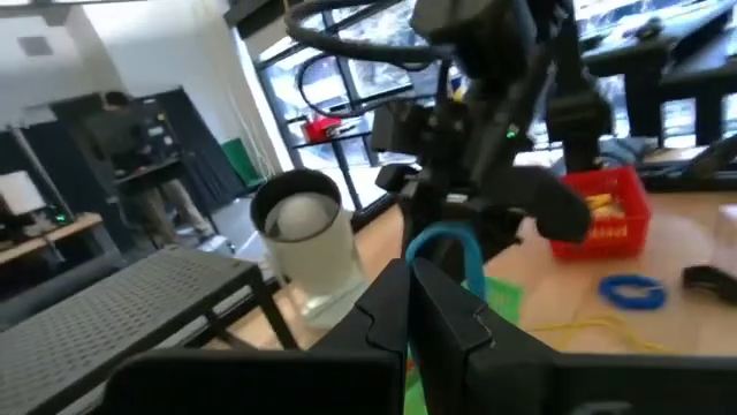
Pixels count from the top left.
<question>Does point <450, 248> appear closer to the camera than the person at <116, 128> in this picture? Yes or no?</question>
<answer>yes</answer>
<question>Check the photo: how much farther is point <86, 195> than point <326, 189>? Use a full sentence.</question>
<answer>Seen from the camera, point <86, 195> lies further off than point <326, 189> by about 2.58 m.</answer>
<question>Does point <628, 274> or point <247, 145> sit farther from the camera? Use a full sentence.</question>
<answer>Seen from the camera, of point <628, 274> and point <247, 145> the further one is point <247, 145>.</answer>
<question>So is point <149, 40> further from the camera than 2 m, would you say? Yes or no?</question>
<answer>yes</answer>
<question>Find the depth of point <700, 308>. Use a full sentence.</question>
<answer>Measured from the camera, point <700, 308> is 0.33 m away.</answer>
